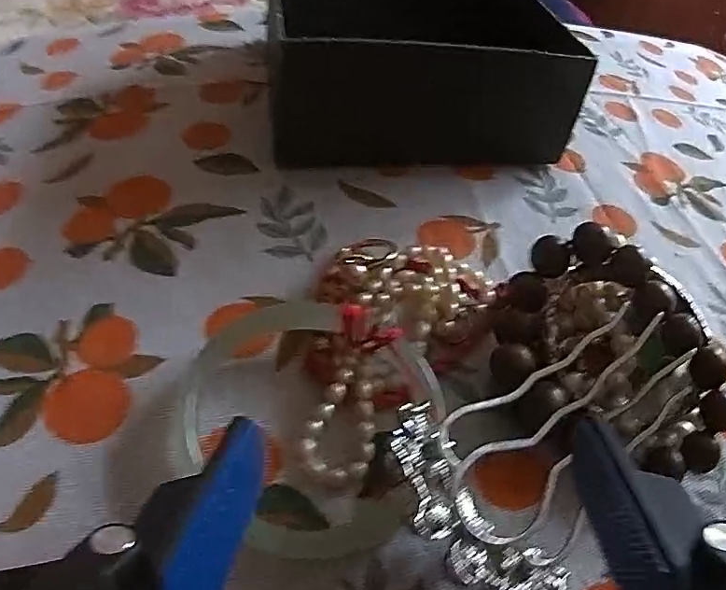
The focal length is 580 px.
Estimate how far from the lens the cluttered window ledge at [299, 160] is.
no cluttered window ledge in this image
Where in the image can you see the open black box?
[422, 83]
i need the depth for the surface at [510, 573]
approximately 12.0 centimeters
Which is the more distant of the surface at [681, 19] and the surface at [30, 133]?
the surface at [681, 19]
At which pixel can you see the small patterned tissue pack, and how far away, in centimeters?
not in the image
